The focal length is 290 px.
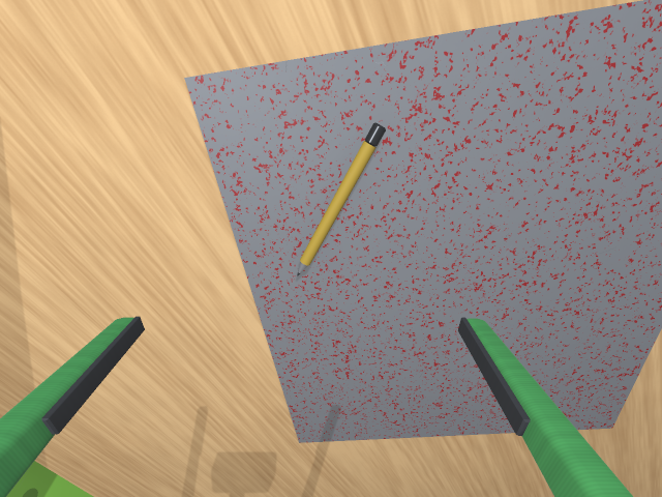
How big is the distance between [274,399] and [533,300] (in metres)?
0.248

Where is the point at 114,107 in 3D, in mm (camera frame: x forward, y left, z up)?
(170, 129, 84)

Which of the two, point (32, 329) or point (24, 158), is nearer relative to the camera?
point (24, 158)

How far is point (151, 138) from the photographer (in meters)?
0.177

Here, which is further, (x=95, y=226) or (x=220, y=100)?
(x=95, y=226)

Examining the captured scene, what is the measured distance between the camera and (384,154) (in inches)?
6.91

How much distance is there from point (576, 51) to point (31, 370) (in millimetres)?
491

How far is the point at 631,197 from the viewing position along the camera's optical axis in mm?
182

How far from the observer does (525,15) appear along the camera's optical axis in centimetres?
14.5

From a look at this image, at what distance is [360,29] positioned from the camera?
0.149m

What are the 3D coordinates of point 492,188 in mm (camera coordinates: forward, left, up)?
(183, -104, 38)

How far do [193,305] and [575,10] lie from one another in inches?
11.92

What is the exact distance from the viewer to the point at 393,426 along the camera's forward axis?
0.971 feet

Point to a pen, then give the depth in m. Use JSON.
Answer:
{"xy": [342, 194], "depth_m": 0.179}

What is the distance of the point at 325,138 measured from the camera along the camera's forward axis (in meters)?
0.172

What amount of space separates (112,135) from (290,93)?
0.376ft

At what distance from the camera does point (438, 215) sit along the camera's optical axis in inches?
7.56
